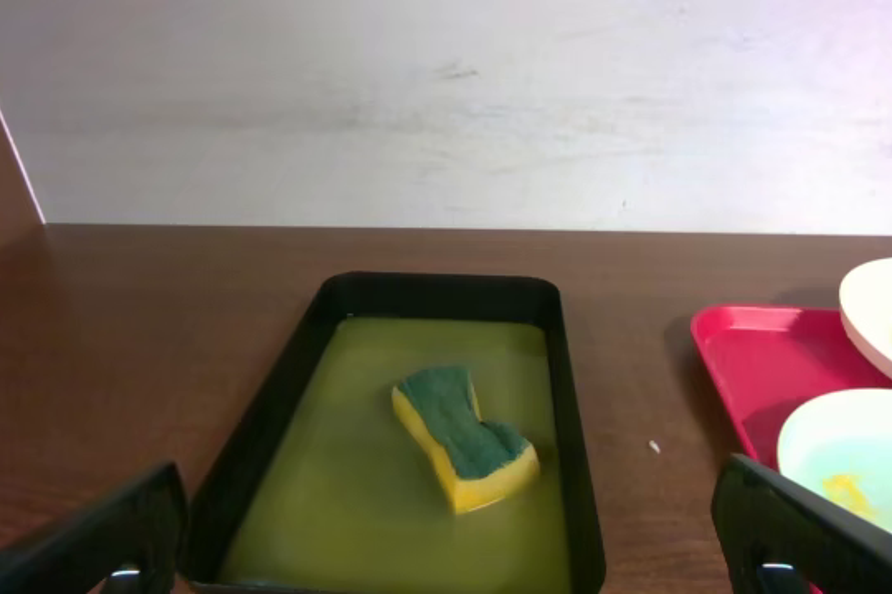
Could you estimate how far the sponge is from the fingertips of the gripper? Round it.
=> 0.21 meters
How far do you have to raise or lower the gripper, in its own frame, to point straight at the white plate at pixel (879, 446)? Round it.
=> down: 0.15 meters
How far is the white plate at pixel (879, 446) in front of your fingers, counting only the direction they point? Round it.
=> 0.18 meters
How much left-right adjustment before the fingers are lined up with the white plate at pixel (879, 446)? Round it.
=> right: 0.26 meters
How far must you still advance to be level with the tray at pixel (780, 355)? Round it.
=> 0.28 meters
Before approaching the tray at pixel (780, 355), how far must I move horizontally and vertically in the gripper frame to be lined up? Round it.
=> right: 0.25 meters and down: 0.15 meters
